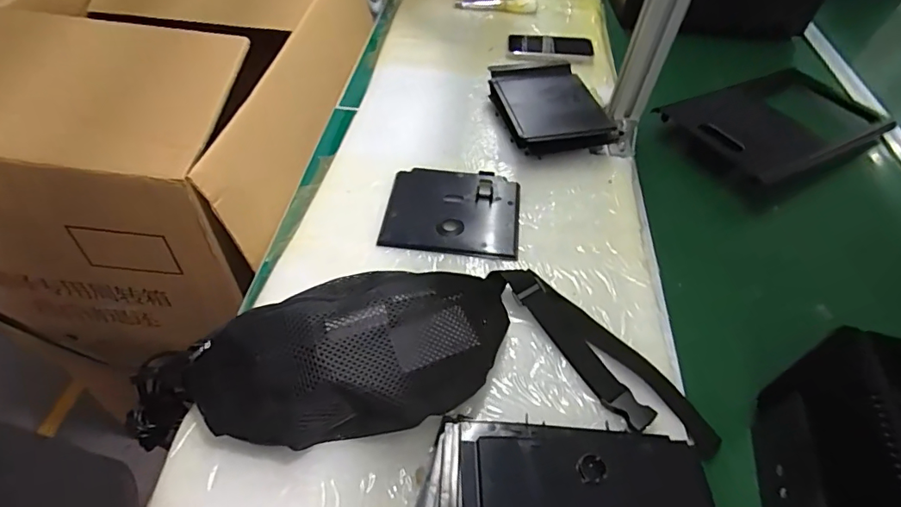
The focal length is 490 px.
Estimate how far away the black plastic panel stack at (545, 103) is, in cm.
70.3
